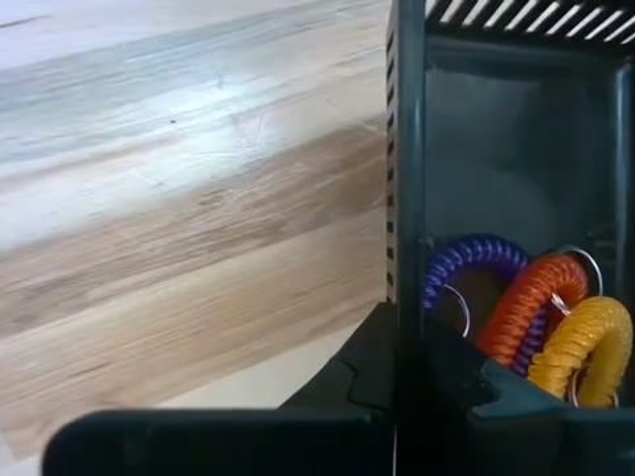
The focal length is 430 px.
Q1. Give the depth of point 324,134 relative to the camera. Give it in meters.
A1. approximately 0.178 m

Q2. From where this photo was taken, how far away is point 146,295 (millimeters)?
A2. approximately 169 mm

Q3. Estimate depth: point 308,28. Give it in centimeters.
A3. approximately 17.5 cm

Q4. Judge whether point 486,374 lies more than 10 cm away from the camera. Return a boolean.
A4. false

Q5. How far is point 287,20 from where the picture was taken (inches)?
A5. approximately 6.8 in

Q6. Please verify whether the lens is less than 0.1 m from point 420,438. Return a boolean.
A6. true

